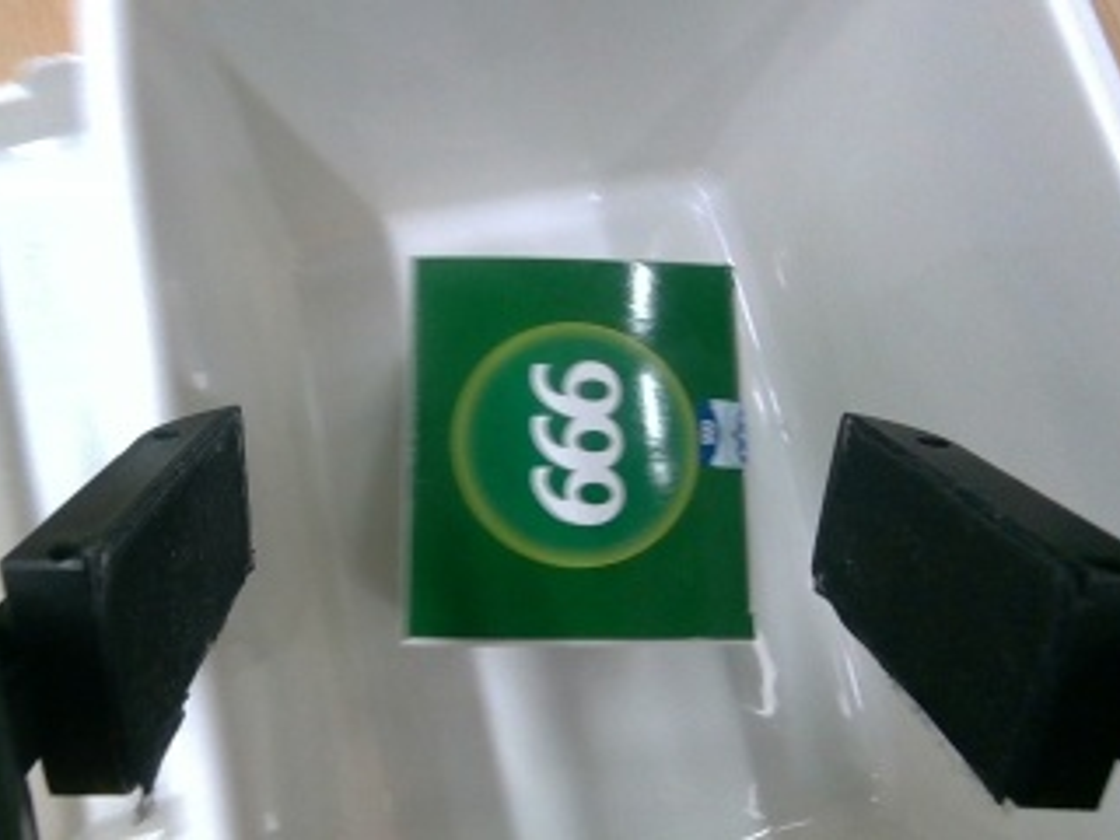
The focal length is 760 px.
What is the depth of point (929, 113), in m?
0.177
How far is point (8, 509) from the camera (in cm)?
23.7
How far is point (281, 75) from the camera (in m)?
0.189
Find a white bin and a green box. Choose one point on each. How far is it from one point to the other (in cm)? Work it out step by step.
White bin: pixel (883, 148), depth ≈ 19.3 cm
Green box: pixel (579, 442), depth ≈ 17.0 cm
Offset in the image plane ≈ 11.0 cm
Depth offset = 19.3 - 17.0 = 2.3 cm
Straight-line distance = √(offset in the image plane² + depth offset²) = √(11.0² + 2.3²) = 11.2 cm
